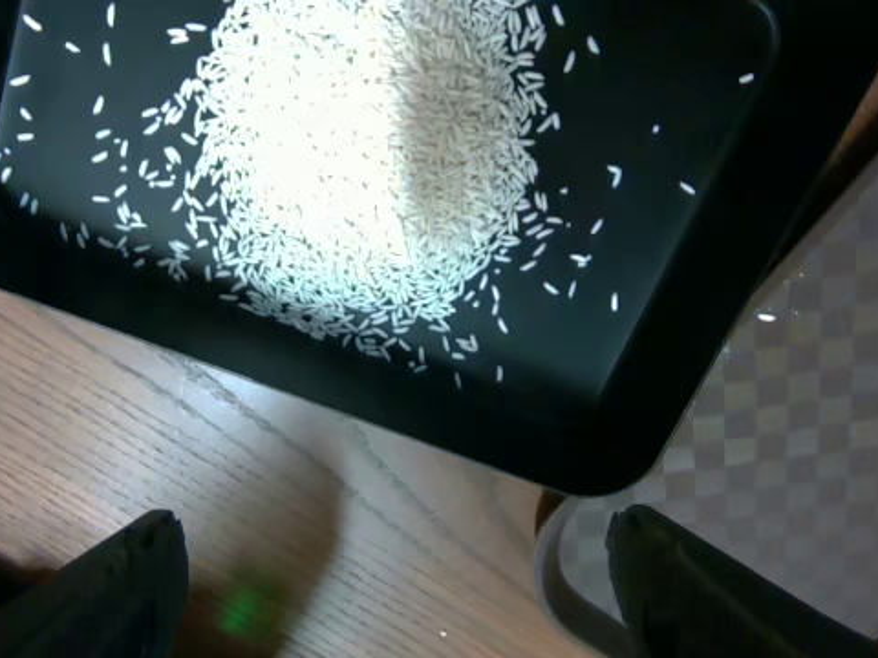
How big is the sideways gap from the hand to the black tray @ (573, 426), and which way in inches?
Answer:
right by 2.9
How far away does the black tray @ (573, 426) sit from the point where this was shot in inches?
Answer:
9.4
